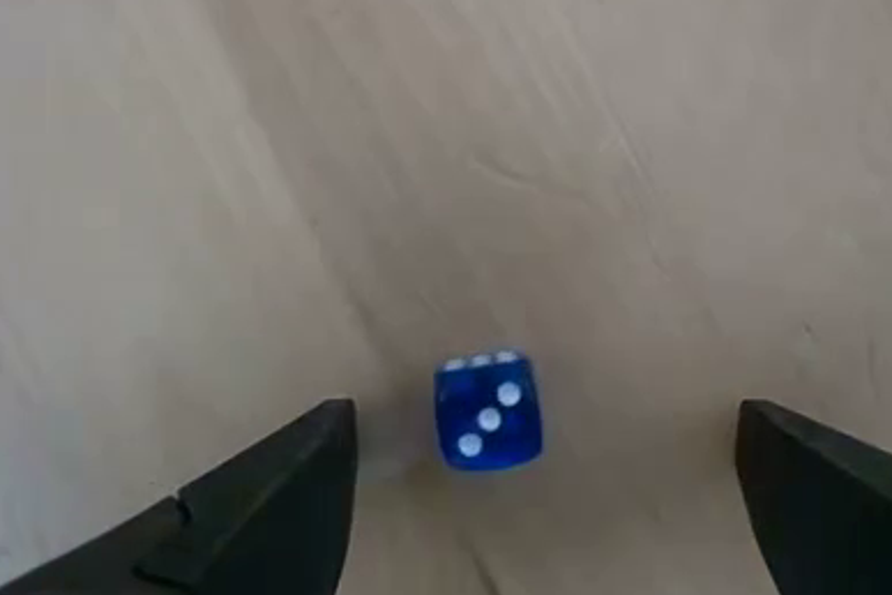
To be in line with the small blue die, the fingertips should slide 0.4 inches to the left.
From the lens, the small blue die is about 3.8 inches away.
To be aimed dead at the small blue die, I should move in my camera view up.
